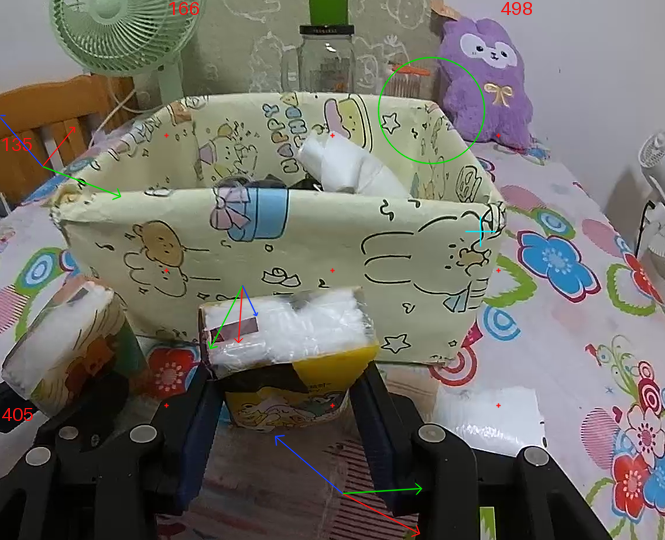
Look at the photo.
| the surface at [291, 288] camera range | 15 cm |
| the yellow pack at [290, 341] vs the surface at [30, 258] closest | the yellow pack at [290, 341] |
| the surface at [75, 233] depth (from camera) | 13 cm |
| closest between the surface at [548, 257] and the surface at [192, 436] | the surface at [192, 436] |
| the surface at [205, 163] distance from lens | 27 cm |
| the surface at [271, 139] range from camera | 25 cm |
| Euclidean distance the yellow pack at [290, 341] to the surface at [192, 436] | 4 cm |
